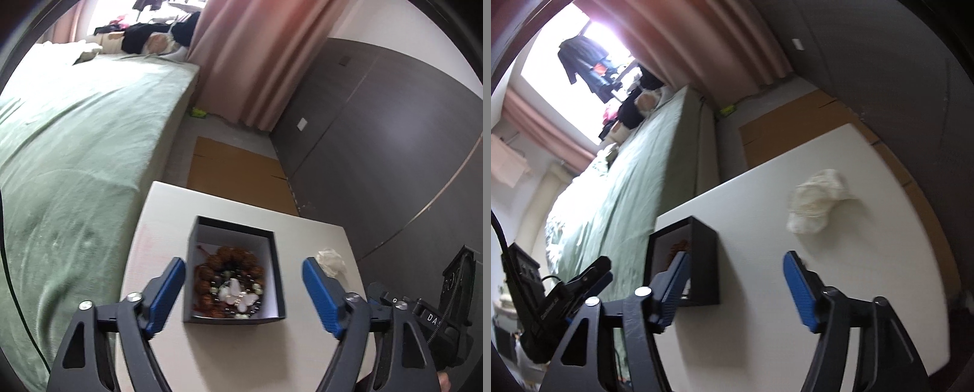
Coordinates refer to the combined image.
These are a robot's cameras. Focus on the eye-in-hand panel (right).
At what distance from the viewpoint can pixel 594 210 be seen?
3.184 feet

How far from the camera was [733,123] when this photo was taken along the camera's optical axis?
53.82 inches

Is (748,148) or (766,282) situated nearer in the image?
(766,282)

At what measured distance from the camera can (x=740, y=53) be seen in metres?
1.06

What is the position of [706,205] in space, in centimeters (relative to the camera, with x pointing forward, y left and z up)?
(33.7, 5.1, 0.4)

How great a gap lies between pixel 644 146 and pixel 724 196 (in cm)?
79.3

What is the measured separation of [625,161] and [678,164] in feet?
2.04

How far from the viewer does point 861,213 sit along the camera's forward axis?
17.8 cm

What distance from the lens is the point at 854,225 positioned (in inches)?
6.99

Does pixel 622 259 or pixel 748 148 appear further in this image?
pixel 748 148

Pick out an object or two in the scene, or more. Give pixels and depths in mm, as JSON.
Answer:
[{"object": "crumpled white tissue", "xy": [819, 206], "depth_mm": 199}]

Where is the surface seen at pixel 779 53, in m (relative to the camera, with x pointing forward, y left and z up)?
(1.071, -0.351, 1.215)

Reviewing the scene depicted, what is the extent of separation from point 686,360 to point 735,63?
1597 mm

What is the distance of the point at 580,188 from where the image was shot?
1070 mm

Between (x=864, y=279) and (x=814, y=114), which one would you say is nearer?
(x=864, y=279)

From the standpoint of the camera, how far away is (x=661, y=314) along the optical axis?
0.07 meters

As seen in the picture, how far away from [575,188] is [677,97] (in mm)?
1053

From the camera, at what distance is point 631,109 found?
138.3 cm
